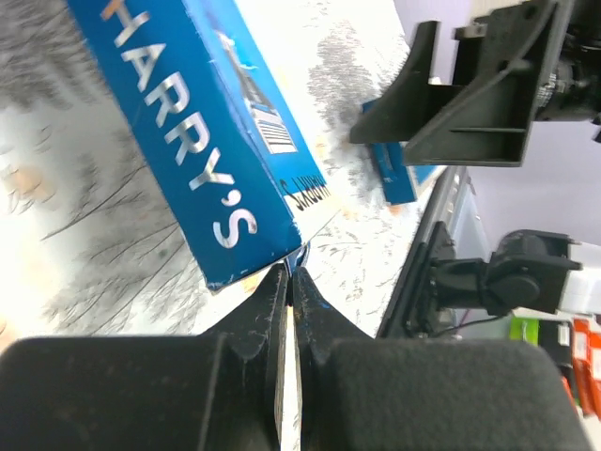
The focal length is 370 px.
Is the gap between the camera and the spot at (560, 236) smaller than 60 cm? yes
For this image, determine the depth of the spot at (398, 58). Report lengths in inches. About 19.4 in.
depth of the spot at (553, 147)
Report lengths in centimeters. I'd say 57.6 cm.
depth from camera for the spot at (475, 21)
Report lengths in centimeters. The camera is 28.6 cm from the spot at (475, 21).
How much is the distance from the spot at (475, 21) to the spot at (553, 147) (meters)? It comes to 0.397 m.
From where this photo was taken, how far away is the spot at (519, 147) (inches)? Close to 9.6 in.
